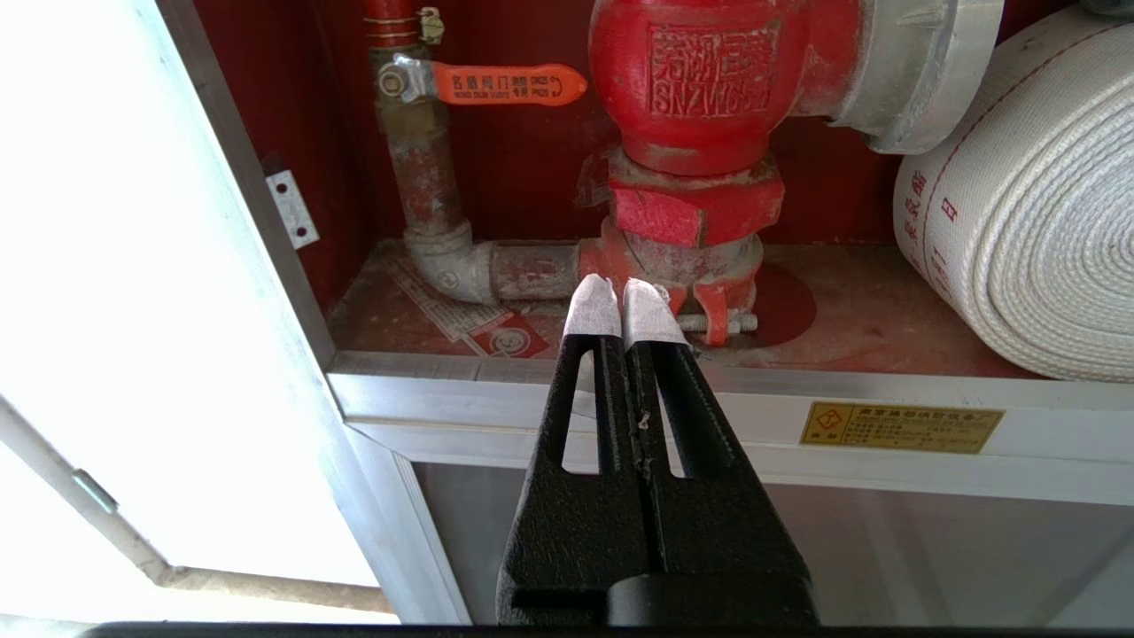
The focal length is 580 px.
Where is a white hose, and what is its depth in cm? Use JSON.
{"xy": [1013, 198], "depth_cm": 25.7}
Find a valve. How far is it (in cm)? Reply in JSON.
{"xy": [549, 85], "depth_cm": 25.3}
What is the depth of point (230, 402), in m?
0.71
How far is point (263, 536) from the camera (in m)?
0.94
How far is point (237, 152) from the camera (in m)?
0.25
